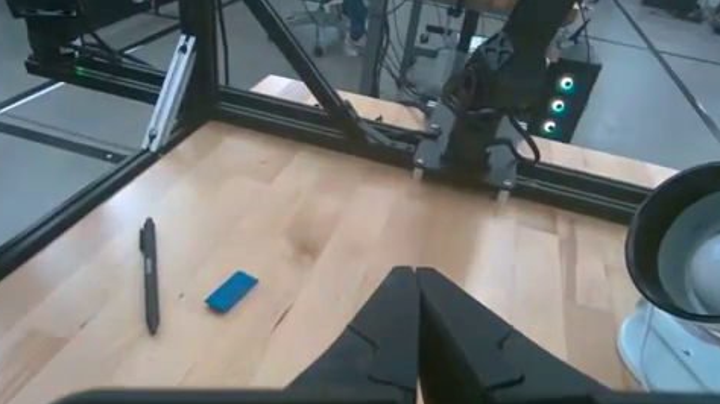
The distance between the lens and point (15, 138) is 206.7 centimetres.
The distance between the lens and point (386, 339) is 7.1 centimetres.
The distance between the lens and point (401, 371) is 6.3 centimetres.
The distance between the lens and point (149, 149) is 59.1 centimetres.
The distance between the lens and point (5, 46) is 281.3 centimetres.
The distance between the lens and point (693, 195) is 36.0 centimetres.
